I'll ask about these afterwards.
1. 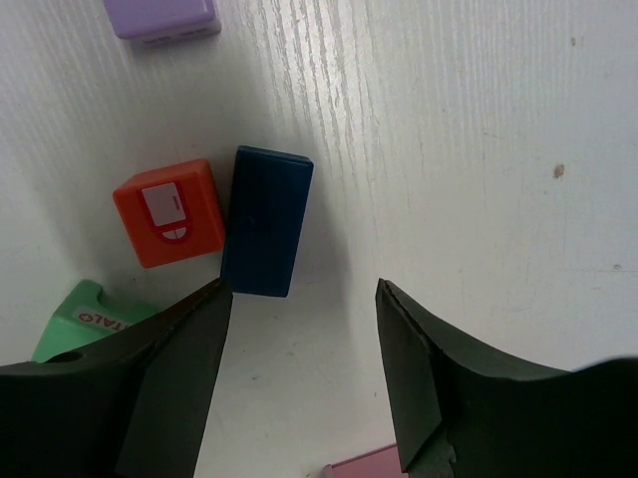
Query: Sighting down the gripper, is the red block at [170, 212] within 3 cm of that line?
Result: no
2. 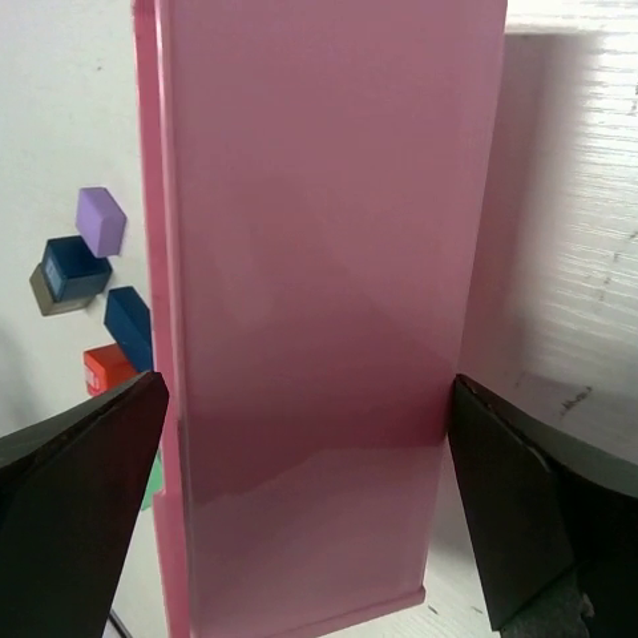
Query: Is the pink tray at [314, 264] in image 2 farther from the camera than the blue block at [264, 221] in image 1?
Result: no
